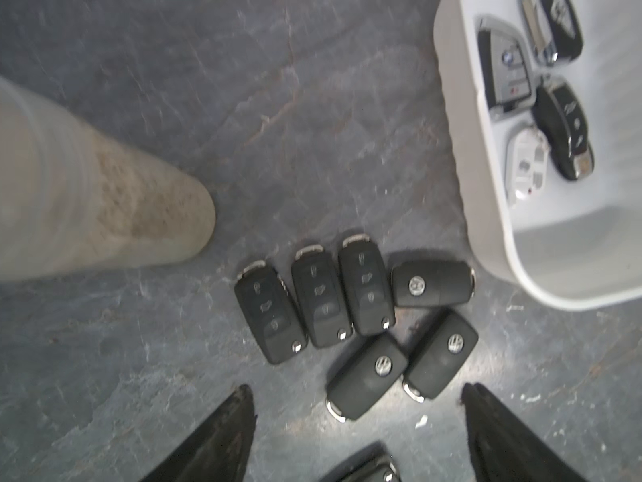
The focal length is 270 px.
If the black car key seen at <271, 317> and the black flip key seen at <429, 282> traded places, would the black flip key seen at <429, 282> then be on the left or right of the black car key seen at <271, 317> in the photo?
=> left
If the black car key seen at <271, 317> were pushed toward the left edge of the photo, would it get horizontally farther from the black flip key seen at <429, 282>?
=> yes
